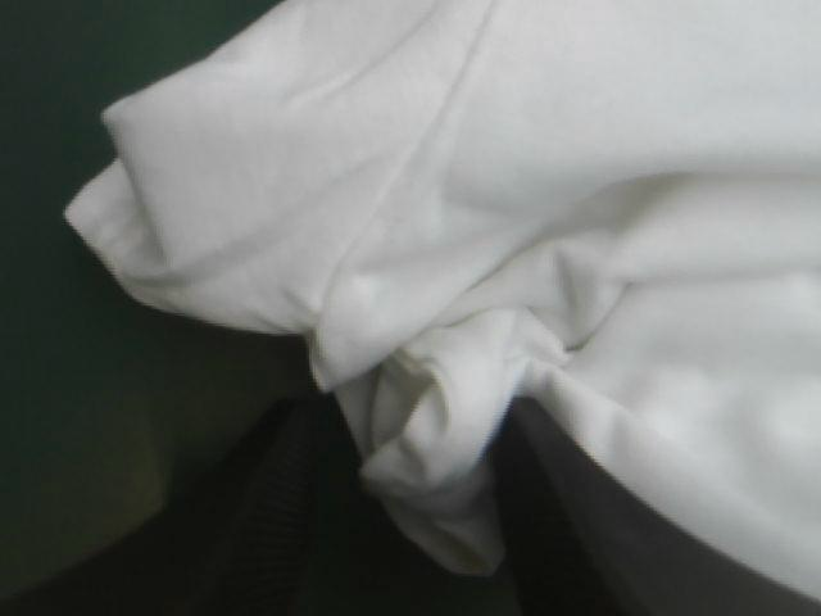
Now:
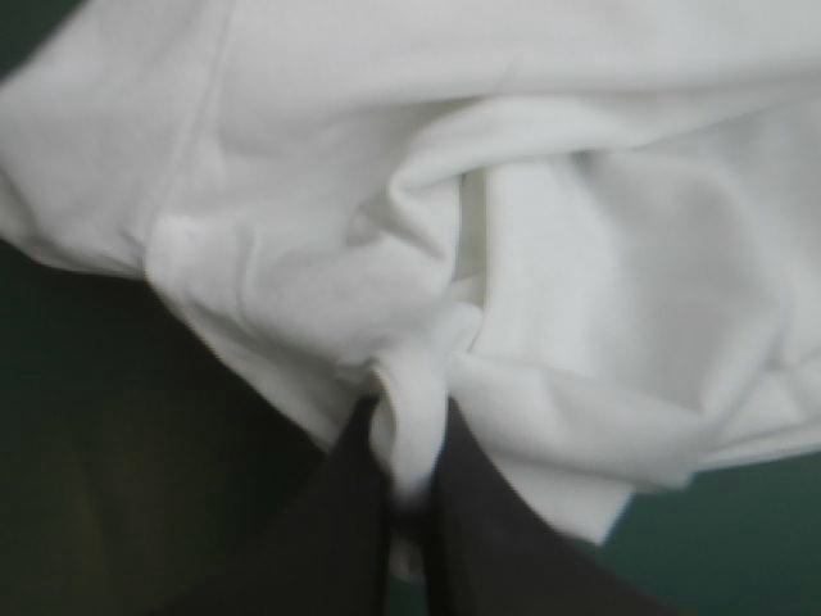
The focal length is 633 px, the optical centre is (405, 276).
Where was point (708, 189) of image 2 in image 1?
out of view
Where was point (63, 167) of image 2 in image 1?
[223, 201]
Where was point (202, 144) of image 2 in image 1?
[424, 187]
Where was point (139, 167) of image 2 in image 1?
[328, 212]
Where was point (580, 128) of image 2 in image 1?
out of view
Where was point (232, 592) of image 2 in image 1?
on the gripper
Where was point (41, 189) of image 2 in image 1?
[189, 229]
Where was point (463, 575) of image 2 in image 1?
on the gripper
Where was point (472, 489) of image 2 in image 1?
on the gripper
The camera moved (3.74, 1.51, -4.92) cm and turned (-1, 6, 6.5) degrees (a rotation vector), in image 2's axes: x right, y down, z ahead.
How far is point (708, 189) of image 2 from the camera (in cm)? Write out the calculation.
In image 1: out of view, so can't triangulate
Estimated depth ≈ 16.2 cm
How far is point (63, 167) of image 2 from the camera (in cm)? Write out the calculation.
In image 1: (223, 201)
Lens distortion: small
With the camera's turn undone = (223, 201) rotated by (1, -6, -6.5) degrees = (140, 213)
Parallax in x = 140 - 63 = 77 px
Pixels from centre = 140 - 405 = -265 px
Depth = (focal length * move right - pixels from centre * move ahead) / parallax = (633 * 3.74 - (-265) * (-4.92)) / 77 = (2367.42 - 1303.8) / 77 = 1063.62 / 77 = 13.8 cm
